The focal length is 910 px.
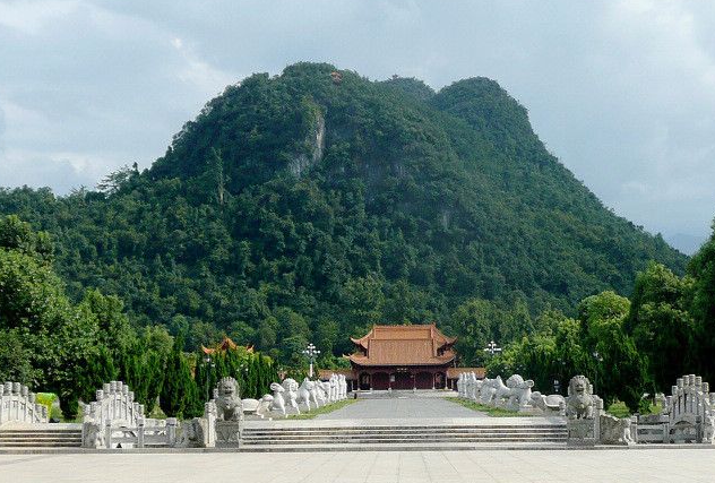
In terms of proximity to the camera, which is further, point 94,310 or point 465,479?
point 94,310

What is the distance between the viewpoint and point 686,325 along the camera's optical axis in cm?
3347

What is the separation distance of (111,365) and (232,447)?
1056cm

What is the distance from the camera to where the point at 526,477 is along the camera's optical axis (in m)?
13.8

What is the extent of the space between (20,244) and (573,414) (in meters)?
25.7

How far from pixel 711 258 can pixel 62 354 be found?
2270 cm

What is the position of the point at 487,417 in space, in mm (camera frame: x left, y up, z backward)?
(-3597, -4900, -25242)

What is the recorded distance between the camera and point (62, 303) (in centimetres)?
3163

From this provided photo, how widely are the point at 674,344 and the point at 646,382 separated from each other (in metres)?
3.04

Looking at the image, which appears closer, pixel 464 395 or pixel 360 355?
pixel 464 395

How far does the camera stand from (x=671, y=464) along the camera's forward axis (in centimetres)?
1568

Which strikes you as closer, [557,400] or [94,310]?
[557,400]

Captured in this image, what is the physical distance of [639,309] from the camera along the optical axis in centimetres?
4118

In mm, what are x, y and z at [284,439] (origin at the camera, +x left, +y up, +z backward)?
(1686, -4581, -21134)

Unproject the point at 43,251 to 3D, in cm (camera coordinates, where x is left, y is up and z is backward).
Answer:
(1333, -43, -3901)

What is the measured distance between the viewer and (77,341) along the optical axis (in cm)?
3115

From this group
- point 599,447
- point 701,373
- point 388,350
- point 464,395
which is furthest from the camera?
point 388,350

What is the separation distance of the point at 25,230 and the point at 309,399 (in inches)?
573

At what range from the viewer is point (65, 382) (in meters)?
31.1

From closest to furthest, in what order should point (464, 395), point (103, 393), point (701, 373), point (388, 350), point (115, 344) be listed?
1. point (103, 393)
2. point (701, 373)
3. point (115, 344)
4. point (464, 395)
5. point (388, 350)

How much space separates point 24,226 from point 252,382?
1167 cm

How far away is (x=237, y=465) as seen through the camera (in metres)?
16.8

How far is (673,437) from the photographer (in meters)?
20.6
